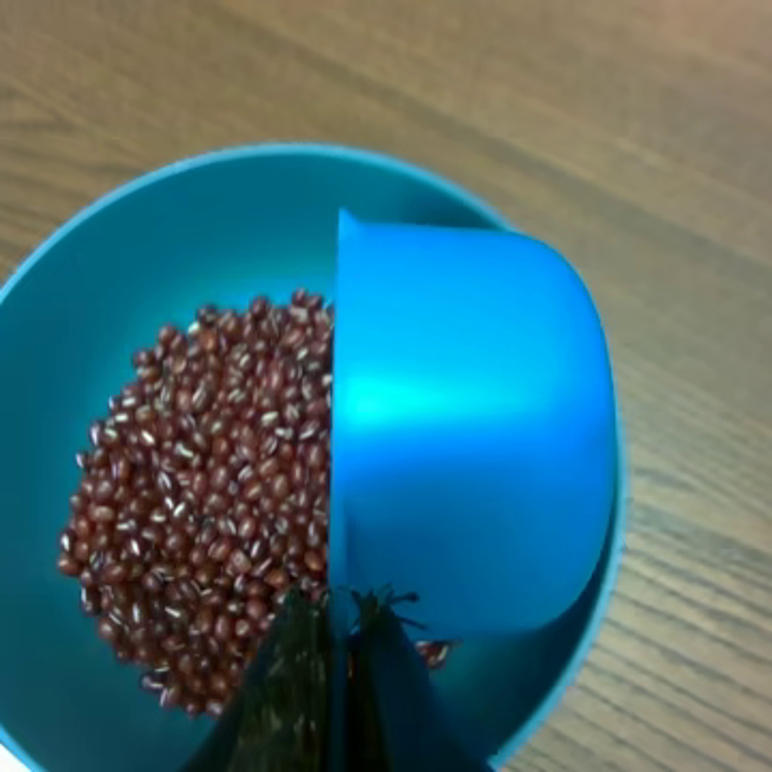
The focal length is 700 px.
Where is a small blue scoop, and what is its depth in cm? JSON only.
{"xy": [472, 389], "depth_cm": 10.6}
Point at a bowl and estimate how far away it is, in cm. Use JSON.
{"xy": [215, 232], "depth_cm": 20.6}
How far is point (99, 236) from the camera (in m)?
0.190
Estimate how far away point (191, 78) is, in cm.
32.1
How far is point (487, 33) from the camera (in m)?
0.317
